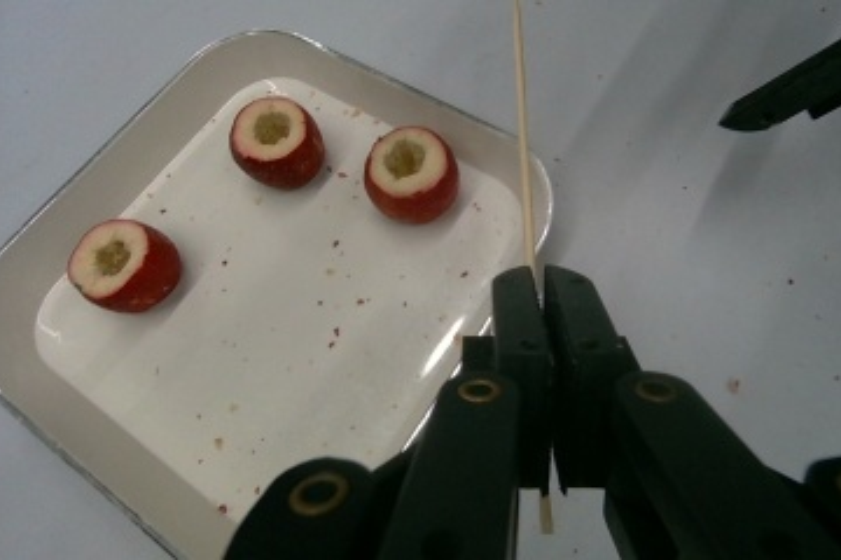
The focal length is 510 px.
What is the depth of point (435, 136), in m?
0.163
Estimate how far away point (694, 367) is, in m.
0.153
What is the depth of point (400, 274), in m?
0.168
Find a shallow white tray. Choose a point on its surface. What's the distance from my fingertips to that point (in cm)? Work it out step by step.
Where the fingertips would meet: pixel (529, 313), depth ~ 11.4 cm
Shallow white tray: pixel (283, 367), depth ~ 15.9 cm
Forward = object depth - fingertip depth = 15.9 - 11.4 = 4.5 cm
Right of the fingertips ~ -7.3 cm
Down from the fingertips ~ 2.0 cm
Total distance = sqrt(forward**2 + right**2 + down**2) = sqrt(4.5**2 + (-7.3)**2 + 2.0**2) = 8.8 cm
